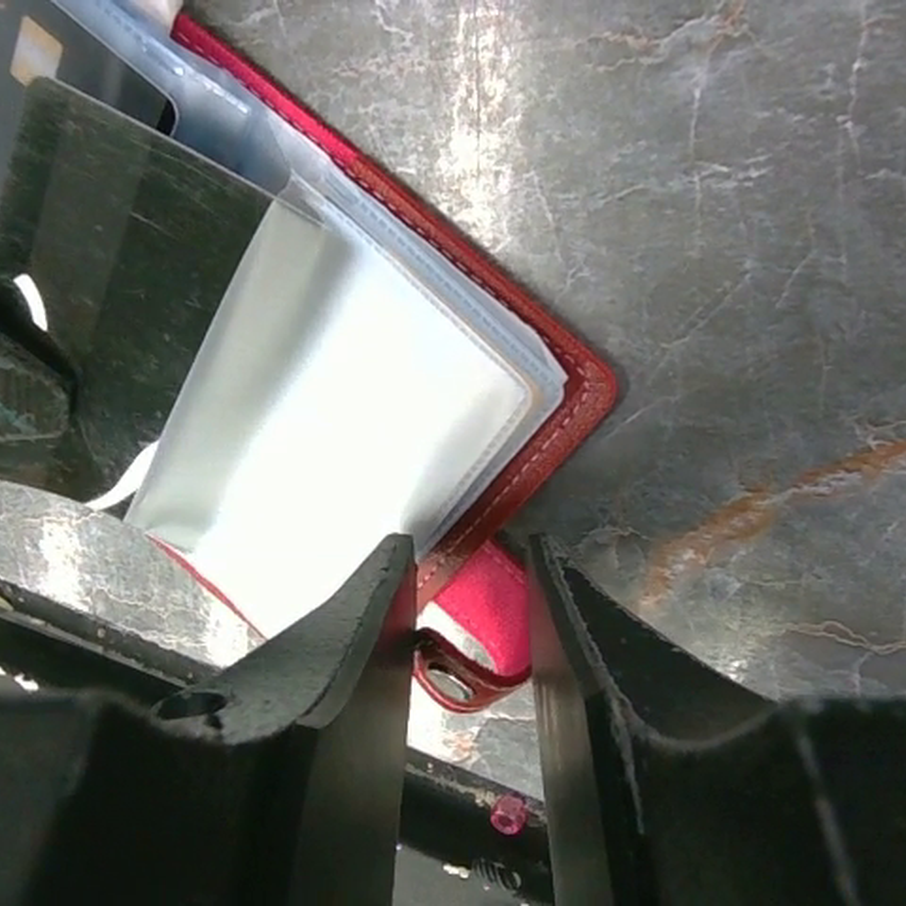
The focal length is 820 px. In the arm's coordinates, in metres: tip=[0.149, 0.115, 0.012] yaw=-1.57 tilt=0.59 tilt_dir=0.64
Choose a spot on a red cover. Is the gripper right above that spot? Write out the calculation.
Red cover: pixel (469, 574)
Spot straight below the gripper: (484, 535)
Offset right in the image ≈ -0.003 m
Offset up in the image ≈ -0.009 m
Image right, in the arm's axes = (cos(yaw), sin(yaw)) = (cos(-1.57), sin(-1.57)) = (0.001, -1.000)
Image up, in the arm's axes = (-sin(yaw), cos(yaw)) = (1.000, 0.001)
Move = offset right * image right + offset up * image up = -0.003 * (0.001, -1.000) + (-0.009) * (1.000, 0.001) = (-0.009, 0.003) m
Goal = tip + move = (0.149, 0.115) + (-0.009, 0.003) = (0.140, 0.118) m
Distance to move = sqrt((-0.009)^2 + 0.003^2) = 0.009 m
Lined up (within 0.02 m)? 0.009 < 0.02, so yes
